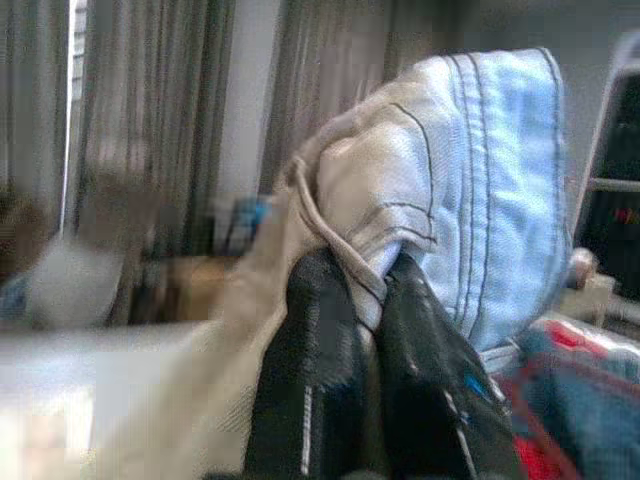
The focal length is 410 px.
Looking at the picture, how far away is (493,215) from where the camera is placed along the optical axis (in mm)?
113

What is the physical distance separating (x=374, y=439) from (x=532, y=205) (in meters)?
0.08

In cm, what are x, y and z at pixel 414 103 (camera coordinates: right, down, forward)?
(2.4, -3.6, 10.5)

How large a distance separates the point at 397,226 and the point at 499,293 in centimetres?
5.3

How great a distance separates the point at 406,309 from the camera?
0.07 m

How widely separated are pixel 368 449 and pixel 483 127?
0.296 feet

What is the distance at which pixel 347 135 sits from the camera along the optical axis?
10.7 cm

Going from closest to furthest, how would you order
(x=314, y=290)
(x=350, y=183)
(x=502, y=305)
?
(x=314, y=290)
(x=350, y=183)
(x=502, y=305)

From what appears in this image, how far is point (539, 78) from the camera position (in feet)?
0.38

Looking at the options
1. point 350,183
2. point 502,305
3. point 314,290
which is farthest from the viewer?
point 502,305

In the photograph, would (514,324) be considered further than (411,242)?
Yes

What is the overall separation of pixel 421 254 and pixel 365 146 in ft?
0.10

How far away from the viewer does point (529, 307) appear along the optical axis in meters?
0.12

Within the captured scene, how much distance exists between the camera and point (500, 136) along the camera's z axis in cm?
11.5

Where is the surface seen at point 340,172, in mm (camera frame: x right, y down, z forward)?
(4, -16, 97)

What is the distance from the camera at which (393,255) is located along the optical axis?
3.08 inches

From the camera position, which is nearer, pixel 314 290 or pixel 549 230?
pixel 314 290

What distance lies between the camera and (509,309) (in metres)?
0.12

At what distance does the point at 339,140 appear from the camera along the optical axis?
0.357ft

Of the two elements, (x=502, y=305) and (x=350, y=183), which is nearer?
(x=350, y=183)

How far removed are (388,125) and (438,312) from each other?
5.1 cm

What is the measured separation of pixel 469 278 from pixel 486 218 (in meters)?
0.02

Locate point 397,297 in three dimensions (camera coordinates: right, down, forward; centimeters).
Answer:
(1.3, 1.0, 7.0)
